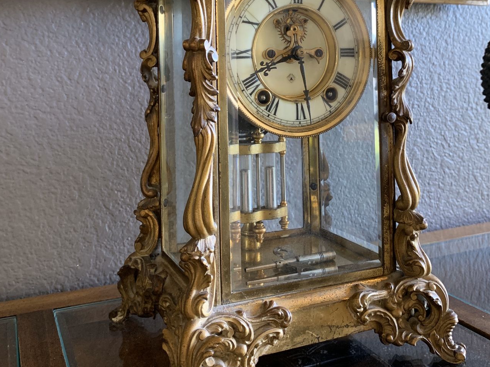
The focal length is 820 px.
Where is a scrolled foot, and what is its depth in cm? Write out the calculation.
Position in the image: (410, 314)
Edge pixels: (356, 291), (464, 346)
Span in pixels = √((464 − 356)² + (346 − 291)²) = 121 px
Actual span ≈ 8.1 cm
Distance = focal length × actual span ÷ span in pixels = 820 × 8.1 ÷ 121 = 54.9 cm
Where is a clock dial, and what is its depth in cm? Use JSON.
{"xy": [296, 52], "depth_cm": 54.3}
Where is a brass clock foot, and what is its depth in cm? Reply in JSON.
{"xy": [210, 339], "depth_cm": 49.0}
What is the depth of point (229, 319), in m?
0.498
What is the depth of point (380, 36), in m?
0.559
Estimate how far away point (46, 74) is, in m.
0.673
